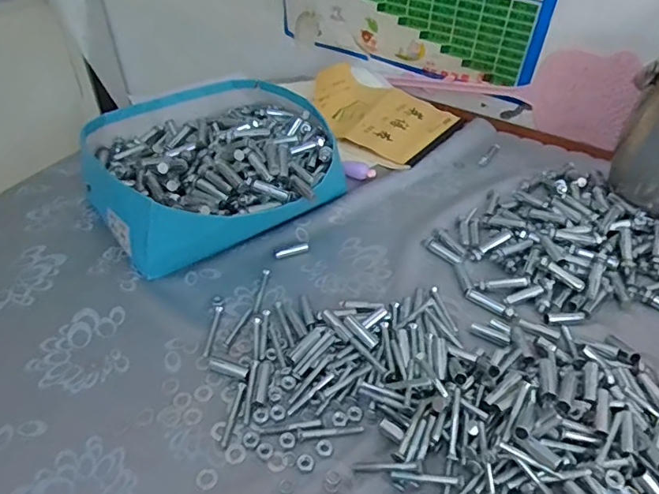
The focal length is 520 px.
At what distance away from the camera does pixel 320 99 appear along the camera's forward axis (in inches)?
33.04

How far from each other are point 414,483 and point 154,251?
0.339 meters

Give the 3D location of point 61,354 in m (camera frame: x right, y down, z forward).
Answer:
(-0.250, 0.101, 0.485)

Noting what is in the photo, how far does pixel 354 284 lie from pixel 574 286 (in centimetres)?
23.4

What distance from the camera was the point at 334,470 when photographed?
1.350ft

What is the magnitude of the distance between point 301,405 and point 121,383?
0.165 m

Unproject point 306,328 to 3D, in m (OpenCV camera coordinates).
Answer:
(-0.023, 0.080, 0.511)

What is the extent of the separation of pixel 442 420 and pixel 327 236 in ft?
0.895

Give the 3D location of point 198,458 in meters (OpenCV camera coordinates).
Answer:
(-0.105, 0.170, 0.417)

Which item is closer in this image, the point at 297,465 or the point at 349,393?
the point at 297,465

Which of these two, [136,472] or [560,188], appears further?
[560,188]

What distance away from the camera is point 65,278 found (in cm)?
56.2

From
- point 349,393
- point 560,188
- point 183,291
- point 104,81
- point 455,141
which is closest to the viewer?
point 349,393

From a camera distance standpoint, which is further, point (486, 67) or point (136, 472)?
point (486, 67)

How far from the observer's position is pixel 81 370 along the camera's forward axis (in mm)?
475

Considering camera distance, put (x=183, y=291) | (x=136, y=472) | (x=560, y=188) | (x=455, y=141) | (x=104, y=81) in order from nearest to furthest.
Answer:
1. (x=136, y=472)
2. (x=183, y=291)
3. (x=560, y=188)
4. (x=455, y=141)
5. (x=104, y=81)

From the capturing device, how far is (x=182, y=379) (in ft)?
1.540

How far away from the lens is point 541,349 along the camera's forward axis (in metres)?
0.479

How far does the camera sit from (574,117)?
2.669 feet

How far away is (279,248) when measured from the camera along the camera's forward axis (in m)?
0.600

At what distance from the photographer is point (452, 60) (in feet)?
2.823

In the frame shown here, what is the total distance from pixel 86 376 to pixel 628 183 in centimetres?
63.8

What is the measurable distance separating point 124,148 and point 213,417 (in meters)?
0.396
